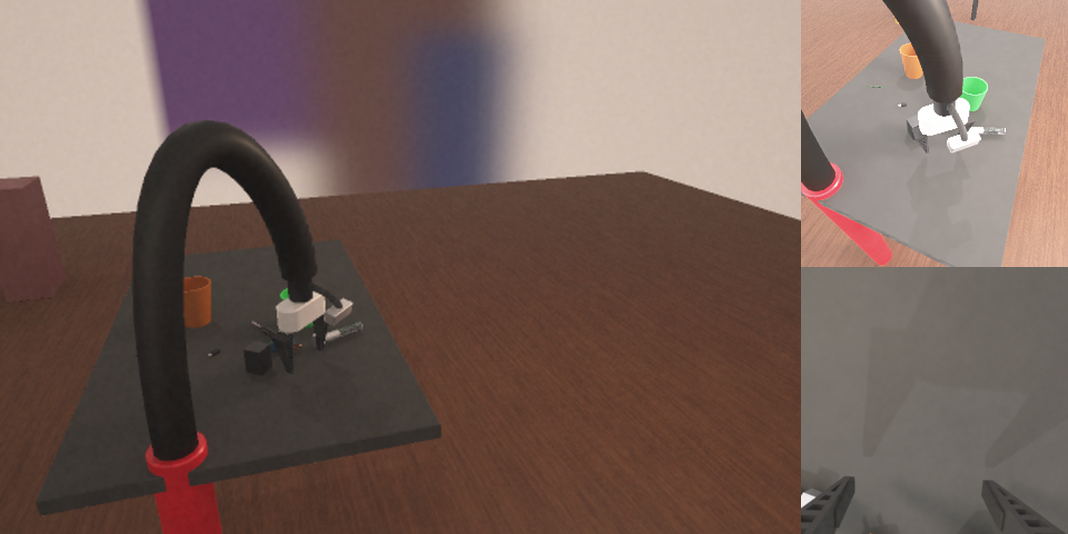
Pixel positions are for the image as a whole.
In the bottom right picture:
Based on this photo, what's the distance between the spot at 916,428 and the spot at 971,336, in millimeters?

roughly 72 millimeters

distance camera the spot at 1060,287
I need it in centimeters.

Around 12.9 centimeters.

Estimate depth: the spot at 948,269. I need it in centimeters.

Roughly 12.3 centimeters.

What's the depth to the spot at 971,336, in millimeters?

133 millimeters from the camera.

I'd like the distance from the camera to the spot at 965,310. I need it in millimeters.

About 129 millimeters.

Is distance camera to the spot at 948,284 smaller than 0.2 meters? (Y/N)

Y.

